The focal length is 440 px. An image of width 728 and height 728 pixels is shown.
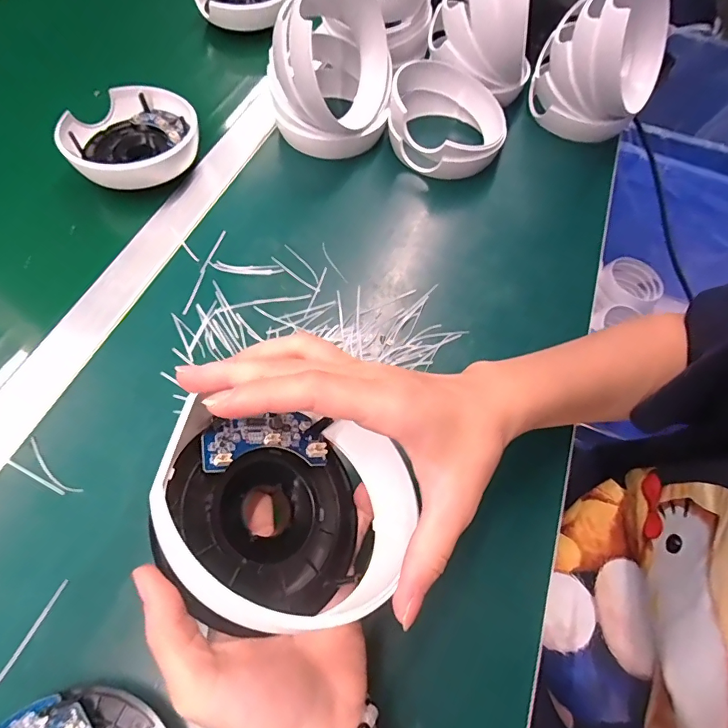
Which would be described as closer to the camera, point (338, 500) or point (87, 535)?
point (338, 500)

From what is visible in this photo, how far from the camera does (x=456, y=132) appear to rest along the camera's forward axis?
0.482 m

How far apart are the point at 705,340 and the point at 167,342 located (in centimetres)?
36.4

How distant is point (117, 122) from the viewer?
0.427 m

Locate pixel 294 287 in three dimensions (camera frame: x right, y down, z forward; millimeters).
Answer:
(-58, -63, 362)

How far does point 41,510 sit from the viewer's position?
269 millimetres

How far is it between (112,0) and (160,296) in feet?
2.650

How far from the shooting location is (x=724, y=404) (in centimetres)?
24.0

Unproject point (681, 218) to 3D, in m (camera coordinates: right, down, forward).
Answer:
(0.564, -0.259, 0.777)

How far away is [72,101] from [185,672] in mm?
1122

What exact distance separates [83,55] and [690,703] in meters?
1.219

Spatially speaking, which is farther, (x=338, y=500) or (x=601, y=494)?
(x=601, y=494)

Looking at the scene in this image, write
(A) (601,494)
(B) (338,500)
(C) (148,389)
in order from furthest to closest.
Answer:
(A) (601,494), (C) (148,389), (B) (338,500)

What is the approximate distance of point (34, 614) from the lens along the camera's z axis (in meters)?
0.244

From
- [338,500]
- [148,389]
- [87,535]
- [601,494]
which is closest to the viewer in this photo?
[338,500]

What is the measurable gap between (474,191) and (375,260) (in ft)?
0.470

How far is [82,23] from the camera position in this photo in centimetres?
81.7

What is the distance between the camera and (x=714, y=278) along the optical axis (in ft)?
2.736

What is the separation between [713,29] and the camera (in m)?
1.039

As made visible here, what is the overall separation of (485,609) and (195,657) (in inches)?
7.21

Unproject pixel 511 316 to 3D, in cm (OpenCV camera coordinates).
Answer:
(12.1, -3.9, 35.7)

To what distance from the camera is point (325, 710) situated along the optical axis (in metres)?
0.178
